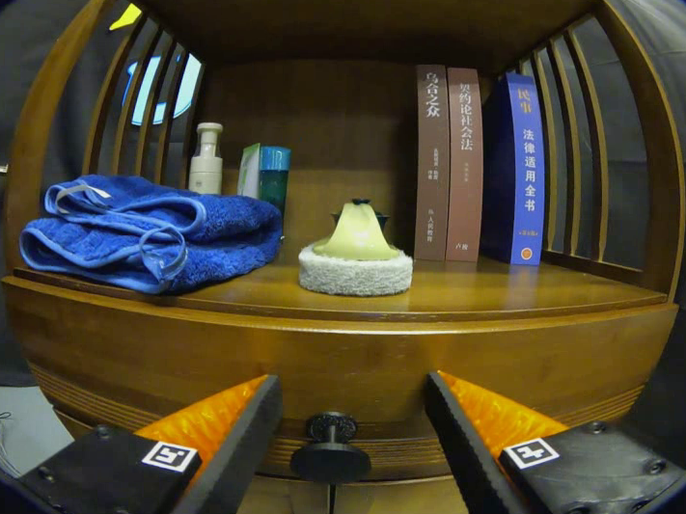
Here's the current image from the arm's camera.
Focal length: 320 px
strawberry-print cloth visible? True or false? false
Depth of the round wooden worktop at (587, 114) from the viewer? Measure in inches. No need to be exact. no round wooden worktop in this image
What depth would a depth sensor at the camera report for the wooden drawer at (344, 368)? Measure in inches. No need to be exact. 5
Please report the distance between the lens and the point at (425, 67). Measure in inches. No need to be exact. 12
Compared with the point at (394, 356), is the point at (231, 106) farther from the camera? True or false? true
